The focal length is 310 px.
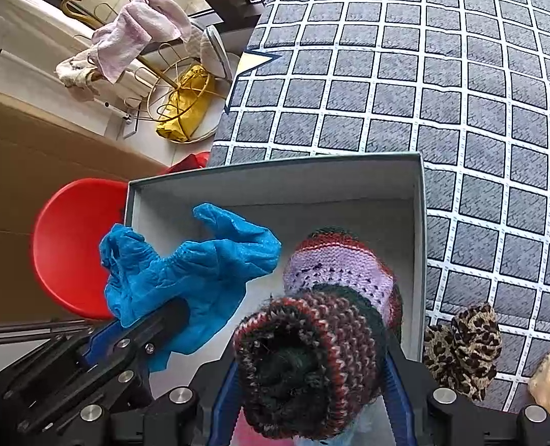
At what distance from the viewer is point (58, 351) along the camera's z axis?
13.0 cm

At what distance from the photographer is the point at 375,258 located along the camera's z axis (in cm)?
11.5

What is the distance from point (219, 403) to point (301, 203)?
0.205 metres

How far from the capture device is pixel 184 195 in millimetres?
240

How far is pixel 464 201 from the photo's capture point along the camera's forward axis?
21.3 centimetres

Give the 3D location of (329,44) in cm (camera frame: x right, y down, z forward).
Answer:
(5.0, -18.5, 28.3)

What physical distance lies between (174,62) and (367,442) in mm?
1223

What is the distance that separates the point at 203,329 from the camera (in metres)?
0.170

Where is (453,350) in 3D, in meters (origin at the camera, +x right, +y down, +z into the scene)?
(0.128, 0.091, 0.187)

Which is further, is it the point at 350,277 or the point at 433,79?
the point at 433,79

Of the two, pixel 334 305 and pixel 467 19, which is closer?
pixel 334 305

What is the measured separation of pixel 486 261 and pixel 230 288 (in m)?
0.189

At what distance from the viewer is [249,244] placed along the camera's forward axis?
15.4cm

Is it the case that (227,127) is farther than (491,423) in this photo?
Yes

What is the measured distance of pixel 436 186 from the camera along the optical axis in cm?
22.4

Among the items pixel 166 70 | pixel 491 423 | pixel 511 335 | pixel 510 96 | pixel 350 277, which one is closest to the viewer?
pixel 491 423

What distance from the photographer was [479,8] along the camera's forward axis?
22.4 centimetres

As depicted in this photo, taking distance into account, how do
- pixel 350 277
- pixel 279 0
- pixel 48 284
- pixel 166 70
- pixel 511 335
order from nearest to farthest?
pixel 350 277
pixel 511 335
pixel 279 0
pixel 48 284
pixel 166 70

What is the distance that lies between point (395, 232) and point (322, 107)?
134 mm

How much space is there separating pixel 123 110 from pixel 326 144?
1.258 meters

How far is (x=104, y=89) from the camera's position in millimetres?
660

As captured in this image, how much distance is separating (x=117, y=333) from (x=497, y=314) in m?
0.261

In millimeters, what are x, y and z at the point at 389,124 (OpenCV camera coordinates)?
(96, -88, 250)
